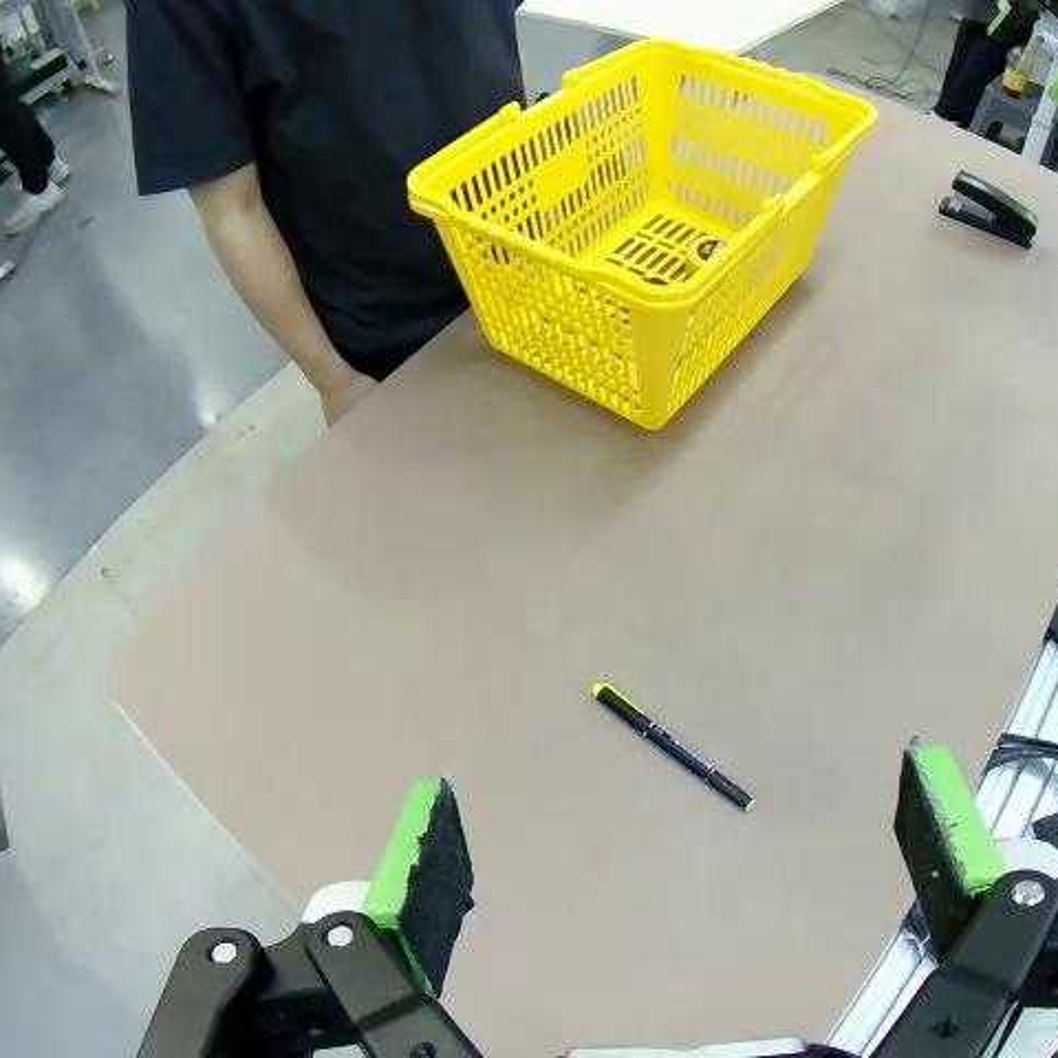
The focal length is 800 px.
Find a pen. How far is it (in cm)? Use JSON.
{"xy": [673, 743], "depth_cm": 52.1}
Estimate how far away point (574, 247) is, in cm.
75.4
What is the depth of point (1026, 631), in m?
0.57
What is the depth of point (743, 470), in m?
0.65
